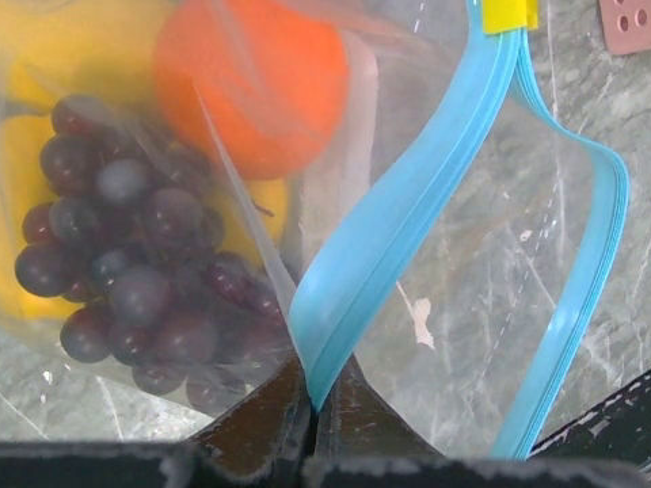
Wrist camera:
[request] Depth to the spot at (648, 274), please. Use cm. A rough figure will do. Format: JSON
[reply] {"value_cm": 38}
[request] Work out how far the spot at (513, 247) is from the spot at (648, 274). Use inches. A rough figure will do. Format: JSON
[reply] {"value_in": 4}
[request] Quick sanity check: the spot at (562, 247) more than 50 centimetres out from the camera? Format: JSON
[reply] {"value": false}
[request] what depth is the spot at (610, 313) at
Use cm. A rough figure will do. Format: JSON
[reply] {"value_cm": 38}
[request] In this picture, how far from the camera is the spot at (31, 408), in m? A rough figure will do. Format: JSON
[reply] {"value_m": 0.32}
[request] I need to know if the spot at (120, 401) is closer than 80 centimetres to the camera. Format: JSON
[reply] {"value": true}
